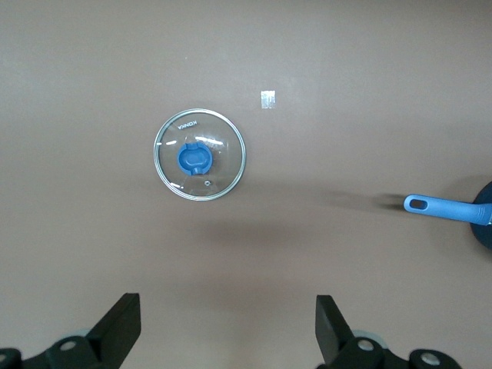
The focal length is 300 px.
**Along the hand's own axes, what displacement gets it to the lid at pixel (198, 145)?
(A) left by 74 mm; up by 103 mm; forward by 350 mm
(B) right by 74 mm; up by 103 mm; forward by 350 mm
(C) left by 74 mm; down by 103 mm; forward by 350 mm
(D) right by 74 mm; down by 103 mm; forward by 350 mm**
(A)

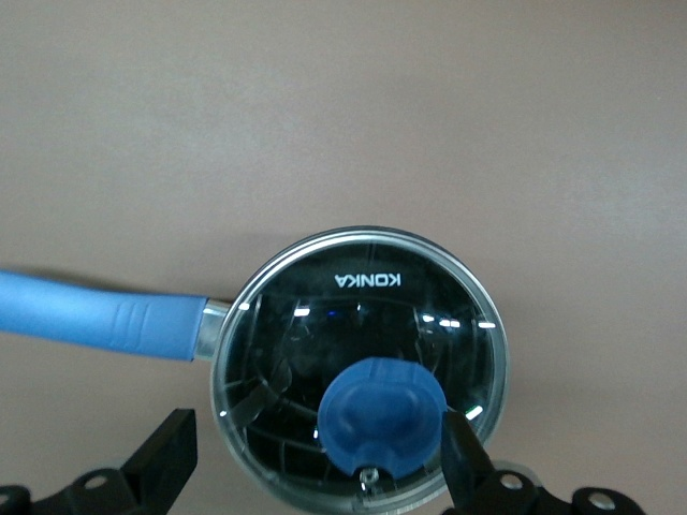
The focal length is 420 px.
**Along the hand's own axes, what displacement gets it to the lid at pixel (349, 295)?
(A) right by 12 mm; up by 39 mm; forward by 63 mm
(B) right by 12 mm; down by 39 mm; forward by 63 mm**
(A)

